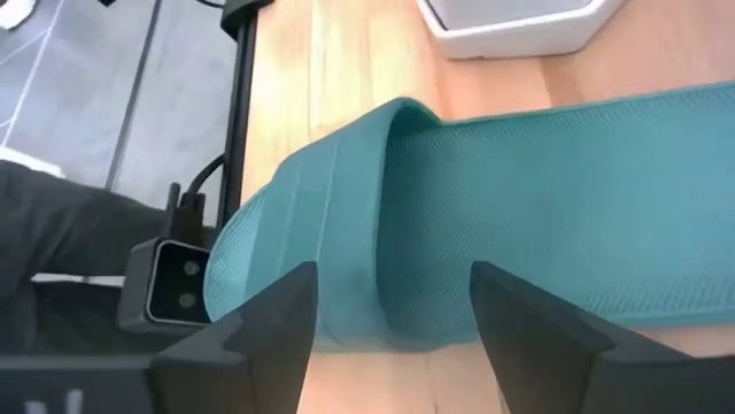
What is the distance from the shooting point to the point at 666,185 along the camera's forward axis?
123 millimetres

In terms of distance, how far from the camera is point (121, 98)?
7.542ft

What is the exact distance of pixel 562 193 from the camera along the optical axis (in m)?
0.138

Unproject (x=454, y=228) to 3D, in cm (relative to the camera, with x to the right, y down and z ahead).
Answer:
(3.7, 0.8, 15.3)

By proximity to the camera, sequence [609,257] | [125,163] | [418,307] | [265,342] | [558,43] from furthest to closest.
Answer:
[125,163] → [558,43] → [418,307] → [609,257] → [265,342]

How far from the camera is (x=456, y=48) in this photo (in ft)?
0.654

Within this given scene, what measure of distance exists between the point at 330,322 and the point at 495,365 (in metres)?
0.056

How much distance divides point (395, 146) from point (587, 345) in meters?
0.123

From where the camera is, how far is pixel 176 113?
1.931 m

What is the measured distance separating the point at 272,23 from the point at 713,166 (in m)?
0.307

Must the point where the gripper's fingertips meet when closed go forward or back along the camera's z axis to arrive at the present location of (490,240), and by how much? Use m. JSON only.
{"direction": "forward", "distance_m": 0.035}

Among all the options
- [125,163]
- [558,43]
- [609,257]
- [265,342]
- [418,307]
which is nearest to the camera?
[265,342]

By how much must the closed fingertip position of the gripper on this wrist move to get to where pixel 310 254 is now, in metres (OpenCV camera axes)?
(-0.030, -0.002, 0.028)

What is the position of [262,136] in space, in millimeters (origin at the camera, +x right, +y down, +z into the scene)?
(-74, -52, 268)

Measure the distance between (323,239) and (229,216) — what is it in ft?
0.467

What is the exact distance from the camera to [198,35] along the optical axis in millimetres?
2119

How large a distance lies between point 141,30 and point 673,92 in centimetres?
310.5

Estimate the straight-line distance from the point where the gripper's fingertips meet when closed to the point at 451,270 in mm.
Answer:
45

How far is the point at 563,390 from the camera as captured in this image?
67mm

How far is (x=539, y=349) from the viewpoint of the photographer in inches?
2.88

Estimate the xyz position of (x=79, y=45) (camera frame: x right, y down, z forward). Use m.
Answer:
(-2.302, -1.319, 2.981)

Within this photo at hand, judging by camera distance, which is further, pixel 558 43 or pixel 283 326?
pixel 558 43

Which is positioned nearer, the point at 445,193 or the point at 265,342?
the point at 265,342

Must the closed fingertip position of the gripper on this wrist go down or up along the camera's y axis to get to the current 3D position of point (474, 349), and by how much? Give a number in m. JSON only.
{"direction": "down", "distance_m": 0.040}

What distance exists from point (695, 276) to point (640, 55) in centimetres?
10.8

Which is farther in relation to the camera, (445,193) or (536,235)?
(445,193)

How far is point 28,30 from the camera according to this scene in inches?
147.14
